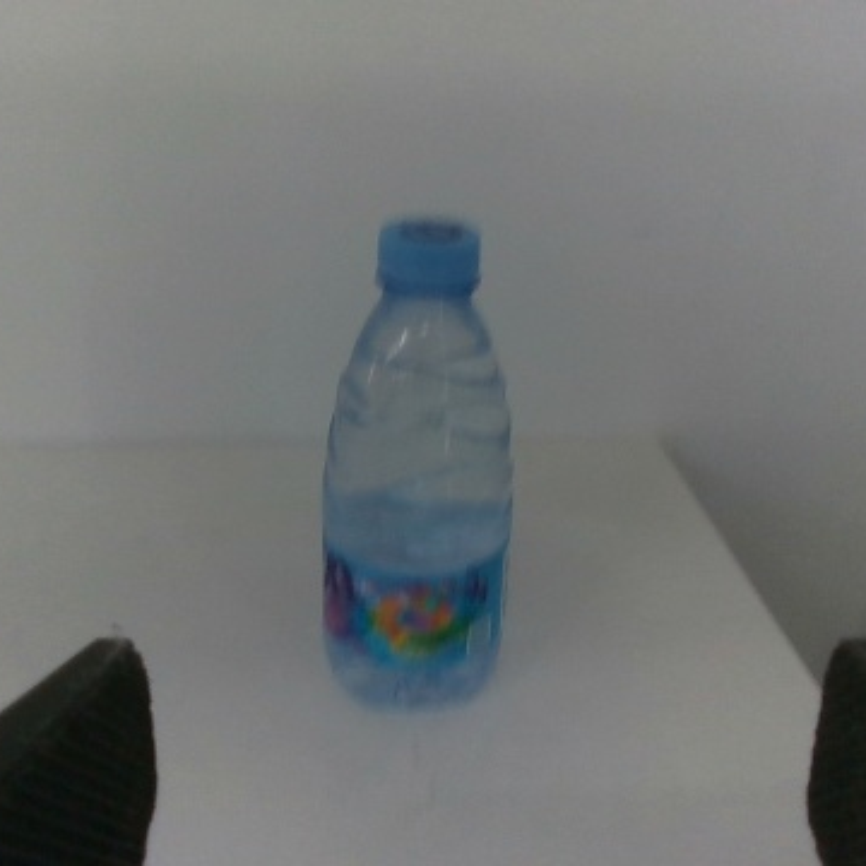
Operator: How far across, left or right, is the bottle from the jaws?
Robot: Left 1.0 centimeters
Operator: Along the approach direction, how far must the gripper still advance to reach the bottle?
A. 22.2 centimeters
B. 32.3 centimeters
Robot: A
